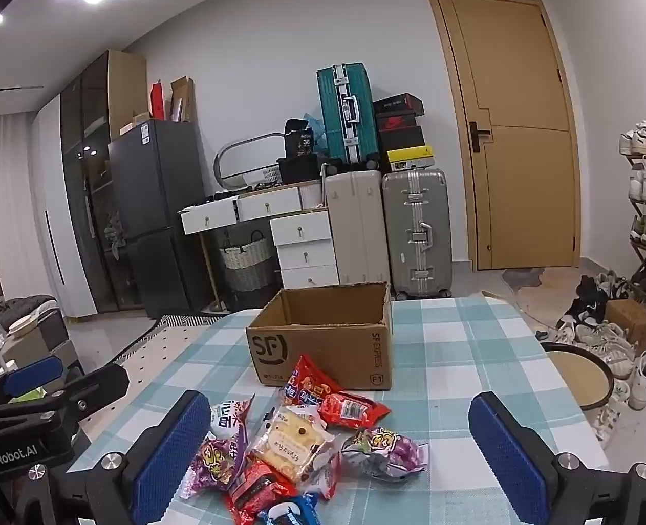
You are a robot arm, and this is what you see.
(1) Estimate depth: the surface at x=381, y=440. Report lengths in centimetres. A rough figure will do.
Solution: 30 centimetres.
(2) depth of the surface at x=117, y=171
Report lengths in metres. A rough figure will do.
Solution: 2.27 metres.
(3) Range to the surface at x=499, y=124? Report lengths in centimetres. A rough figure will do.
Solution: 210 centimetres.
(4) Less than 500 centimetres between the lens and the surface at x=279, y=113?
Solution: Yes.
